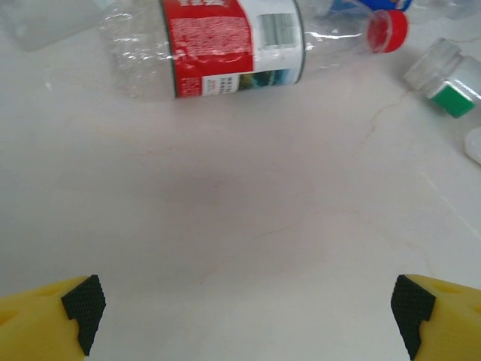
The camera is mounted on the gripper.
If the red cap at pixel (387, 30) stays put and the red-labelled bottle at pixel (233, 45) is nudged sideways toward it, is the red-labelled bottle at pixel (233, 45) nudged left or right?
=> right
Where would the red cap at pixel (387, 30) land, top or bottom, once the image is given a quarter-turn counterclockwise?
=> top
